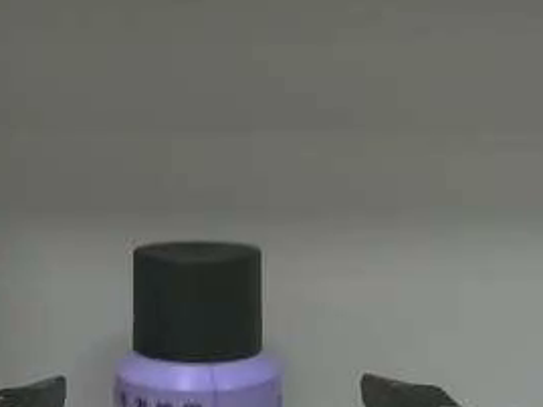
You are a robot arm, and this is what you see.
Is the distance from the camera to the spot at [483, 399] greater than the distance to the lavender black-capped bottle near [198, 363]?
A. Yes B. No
A

